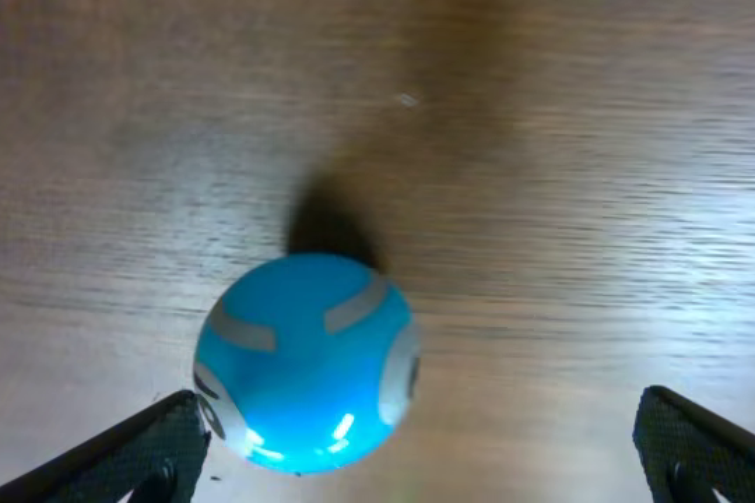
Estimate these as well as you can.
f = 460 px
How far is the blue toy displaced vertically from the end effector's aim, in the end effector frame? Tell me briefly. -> Target offset 0.8 cm up.
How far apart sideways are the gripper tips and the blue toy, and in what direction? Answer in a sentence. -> That's 2.5 cm left.
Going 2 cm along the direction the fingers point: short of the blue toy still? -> No
